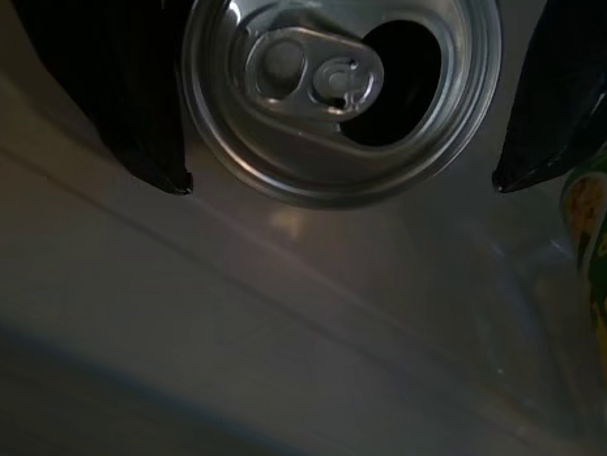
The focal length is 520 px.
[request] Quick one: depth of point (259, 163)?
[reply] The depth at point (259, 163) is 0.096 m.
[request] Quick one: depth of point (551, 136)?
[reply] The depth at point (551, 136) is 0.086 m.
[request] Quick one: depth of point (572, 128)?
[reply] The depth at point (572, 128) is 0.082 m.
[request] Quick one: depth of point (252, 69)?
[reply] The depth at point (252, 69) is 0.082 m.
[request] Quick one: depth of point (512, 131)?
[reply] The depth at point (512, 131) is 0.098 m.
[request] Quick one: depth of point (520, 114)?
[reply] The depth at point (520, 114) is 0.094 m.
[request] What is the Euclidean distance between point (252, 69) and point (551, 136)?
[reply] From point (252, 69) to point (551, 136) it is 0.050 m.
